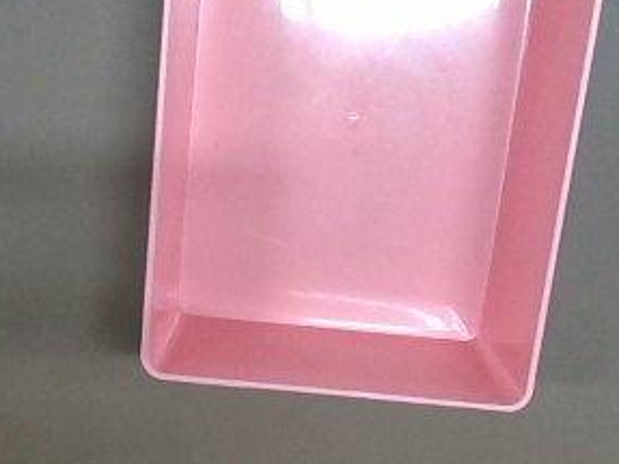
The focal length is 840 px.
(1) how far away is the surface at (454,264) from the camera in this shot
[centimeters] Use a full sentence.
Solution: The distance from the camera to the surface at (454,264) is 60 centimeters.
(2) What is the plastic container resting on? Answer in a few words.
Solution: a plain grey surface
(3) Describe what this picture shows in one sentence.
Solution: An empty pink plastic tray with rounded corners sits on a grey surface, with bright light reflecting off its shiny bottom.
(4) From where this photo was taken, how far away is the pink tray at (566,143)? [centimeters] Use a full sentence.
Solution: The depth at the pink tray at (566,143) is 50 centimeters.
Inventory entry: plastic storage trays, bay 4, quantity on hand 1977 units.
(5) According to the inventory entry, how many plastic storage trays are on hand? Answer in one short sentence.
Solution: There are 1977 units on hand.
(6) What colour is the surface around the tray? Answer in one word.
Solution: Grey
